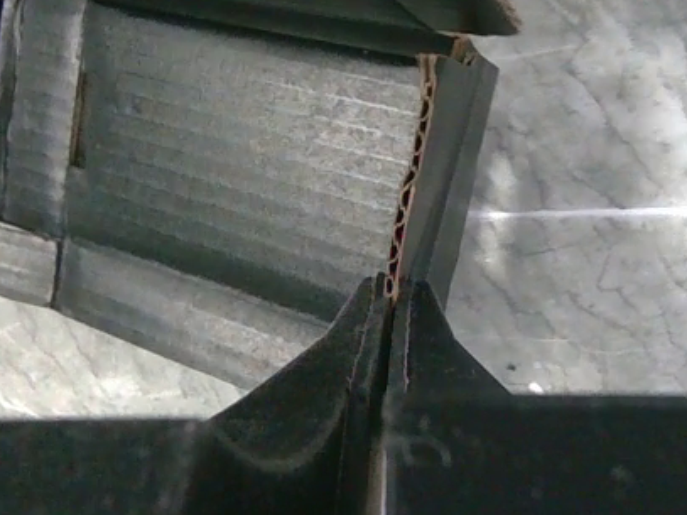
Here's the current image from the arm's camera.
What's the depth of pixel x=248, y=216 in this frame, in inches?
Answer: Looks like 8.0 inches.
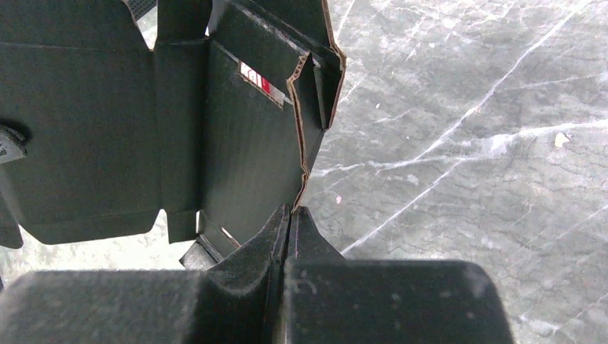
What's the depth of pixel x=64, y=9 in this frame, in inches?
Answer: Looks like 5.2 inches.
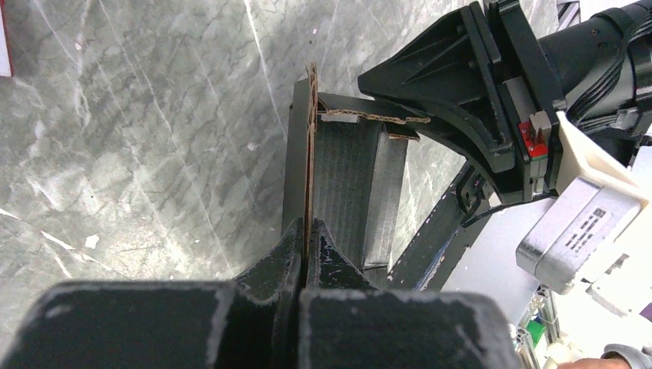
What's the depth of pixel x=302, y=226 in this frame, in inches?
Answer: Looks like 5.2 inches.
